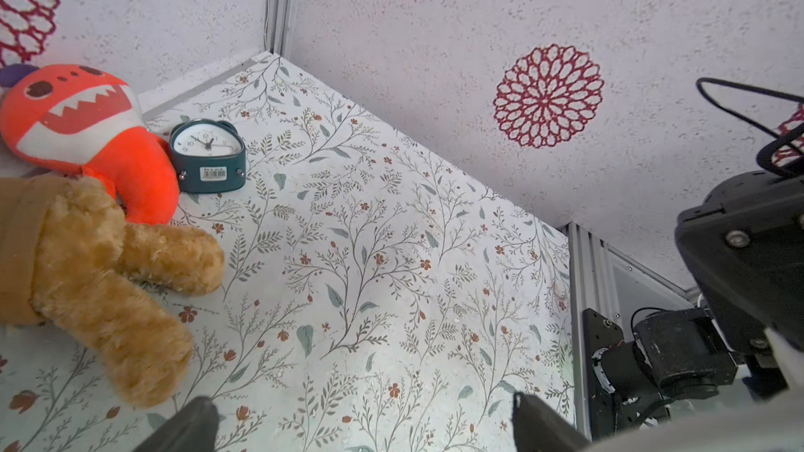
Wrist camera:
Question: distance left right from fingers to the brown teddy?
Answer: 22.8cm to the left

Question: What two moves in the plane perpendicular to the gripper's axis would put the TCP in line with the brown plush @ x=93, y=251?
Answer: 21.2cm to the left, 3.1cm down

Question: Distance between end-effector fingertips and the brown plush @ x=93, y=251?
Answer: 25.9cm

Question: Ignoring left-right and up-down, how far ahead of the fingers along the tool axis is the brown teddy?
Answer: 12.9cm

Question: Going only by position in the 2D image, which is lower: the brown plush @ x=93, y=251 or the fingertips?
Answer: the fingertips

